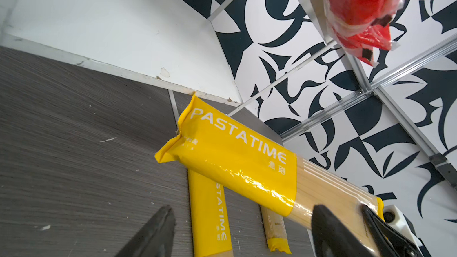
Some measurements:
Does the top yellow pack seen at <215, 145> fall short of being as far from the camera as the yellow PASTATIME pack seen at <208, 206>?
yes
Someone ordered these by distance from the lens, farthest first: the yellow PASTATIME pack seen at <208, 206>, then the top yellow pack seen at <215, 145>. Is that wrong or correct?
correct
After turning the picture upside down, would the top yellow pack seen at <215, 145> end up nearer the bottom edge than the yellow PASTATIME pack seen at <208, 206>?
yes
